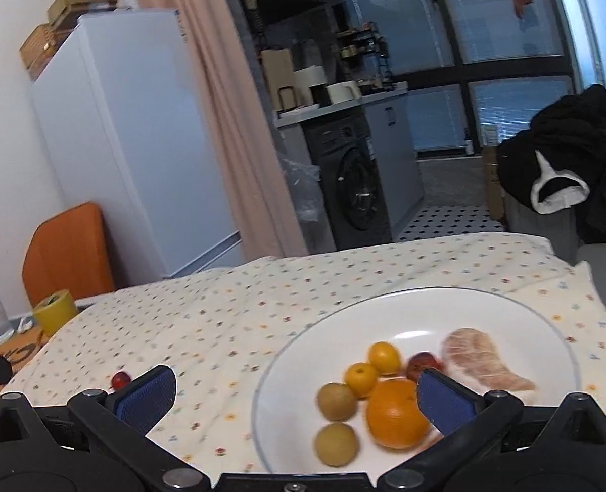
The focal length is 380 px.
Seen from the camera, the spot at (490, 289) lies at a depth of 32.9 centimeters.
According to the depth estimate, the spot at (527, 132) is 96.2 centimeters from the camera.
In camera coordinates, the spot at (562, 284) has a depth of 27.6 centimeters.
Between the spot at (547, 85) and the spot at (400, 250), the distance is 236.6 centimeters.
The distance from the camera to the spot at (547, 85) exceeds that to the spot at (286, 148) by 34.2 centimeters.
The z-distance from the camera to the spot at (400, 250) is 47.3 centimeters.
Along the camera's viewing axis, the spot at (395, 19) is 237.0 centimeters out.
